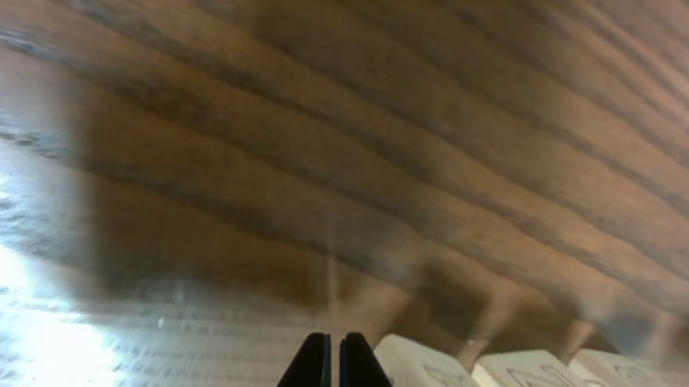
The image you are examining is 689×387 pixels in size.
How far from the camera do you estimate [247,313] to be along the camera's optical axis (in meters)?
0.099

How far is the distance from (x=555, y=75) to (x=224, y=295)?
0.312ft

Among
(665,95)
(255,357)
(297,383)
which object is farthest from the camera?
(665,95)

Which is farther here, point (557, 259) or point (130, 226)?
point (557, 259)

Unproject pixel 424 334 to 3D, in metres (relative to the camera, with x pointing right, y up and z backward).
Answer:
(0.022, -0.040, -0.123)

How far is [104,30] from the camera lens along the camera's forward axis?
0.232ft

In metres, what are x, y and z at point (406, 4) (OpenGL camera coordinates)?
(0.012, 0.038, -0.089)

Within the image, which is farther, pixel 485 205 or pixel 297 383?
pixel 485 205

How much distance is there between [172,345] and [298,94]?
0.061 metres

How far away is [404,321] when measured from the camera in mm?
118

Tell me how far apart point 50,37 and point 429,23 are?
2.74 inches

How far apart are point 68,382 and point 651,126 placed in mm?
164

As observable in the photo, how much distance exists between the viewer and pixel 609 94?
119mm

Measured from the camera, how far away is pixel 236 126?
84 millimetres

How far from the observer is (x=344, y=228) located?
10.1cm

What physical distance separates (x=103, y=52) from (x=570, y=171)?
116 mm

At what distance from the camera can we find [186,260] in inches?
3.51

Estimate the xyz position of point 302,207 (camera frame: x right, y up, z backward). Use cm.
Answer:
(-0.9, -0.3, -9.5)

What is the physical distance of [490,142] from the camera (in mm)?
109

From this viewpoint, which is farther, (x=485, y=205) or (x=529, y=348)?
(x=529, y=348)

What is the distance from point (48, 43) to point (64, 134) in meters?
0.015

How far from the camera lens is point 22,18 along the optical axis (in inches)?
2.60

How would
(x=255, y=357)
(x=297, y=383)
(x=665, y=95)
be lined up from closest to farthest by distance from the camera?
(x=297, y=383) < (x=255, y=357) < (x=665, y=95)
